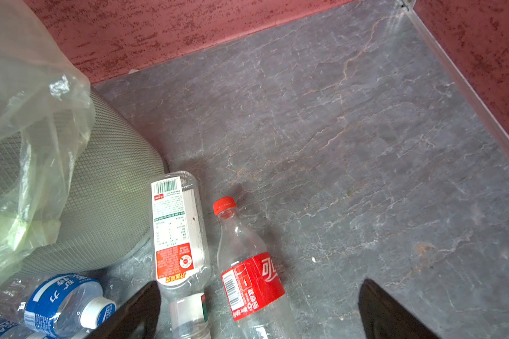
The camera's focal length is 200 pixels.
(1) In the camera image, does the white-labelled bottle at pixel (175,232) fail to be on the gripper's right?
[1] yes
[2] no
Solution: [1] yes
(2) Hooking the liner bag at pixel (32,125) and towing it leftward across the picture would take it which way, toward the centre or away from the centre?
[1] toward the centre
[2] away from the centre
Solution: [2] away from the centre
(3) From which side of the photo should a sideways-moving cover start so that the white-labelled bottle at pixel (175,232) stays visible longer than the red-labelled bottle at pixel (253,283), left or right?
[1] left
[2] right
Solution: [2] right
